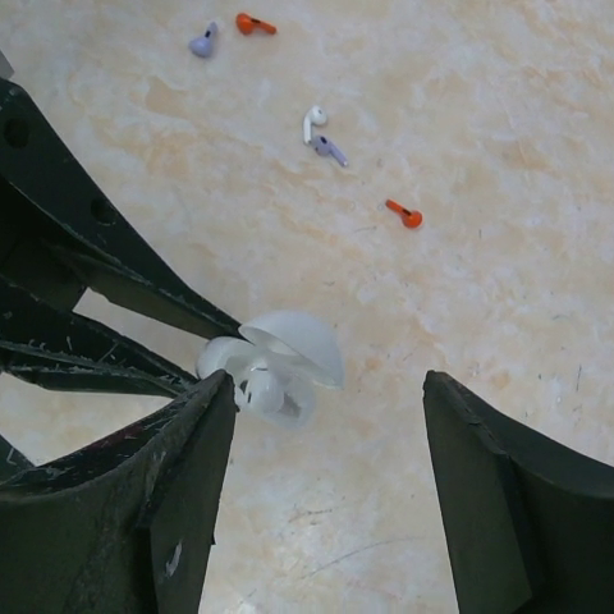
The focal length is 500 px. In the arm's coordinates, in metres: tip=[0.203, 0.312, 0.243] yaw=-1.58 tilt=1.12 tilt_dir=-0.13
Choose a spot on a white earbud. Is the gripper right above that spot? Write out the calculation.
White earbud: pixel (315, 118)
Spot straight below the gripper: (305, 389)
Offset right in the picture: about 0.034 m
Offset up in the picture: about 0.229 m
Picture right, in the arm's axes = (cos(yaw), sin(yaw)) = (cos(-1.58), sin(-1.58)) = (-0.009, -1.000)
Picture up, in the arm's axes = (-sin(yaw), cos(yaw)) = (1.000, -0.009)
Move = offset right * picture right + offset up * picture up = 0.034 * (-0.009, -1.000) + 0.229 * (1.000, -0.009) = (0.229, -0.036) m
Goal = tip + move = (0.203, 0.312) + (0.229, -0.036) = (0.432, 0.276) m
Length of the move = sqrt(0.229^2 + (-0.036)^2) = 0.232 m
Lined up (within 0.02 m)? 0.232 >= 0.02, so no
